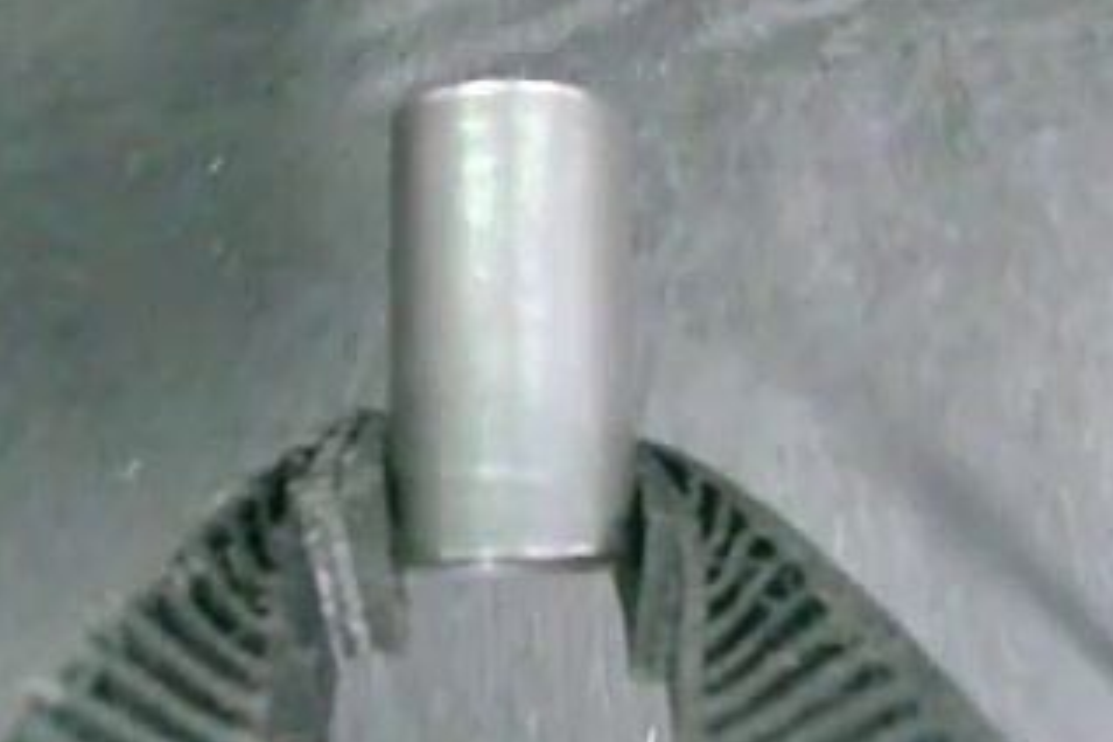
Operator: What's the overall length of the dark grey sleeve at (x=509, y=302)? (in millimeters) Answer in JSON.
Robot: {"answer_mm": 39}
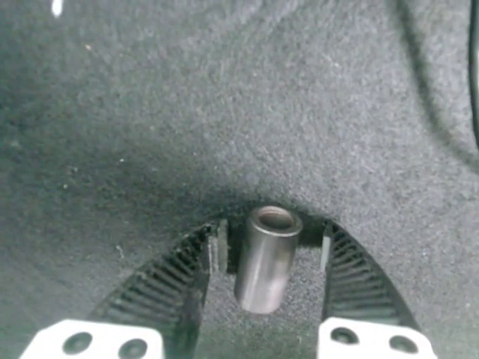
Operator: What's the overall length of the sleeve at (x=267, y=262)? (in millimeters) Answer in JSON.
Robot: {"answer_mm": 45}
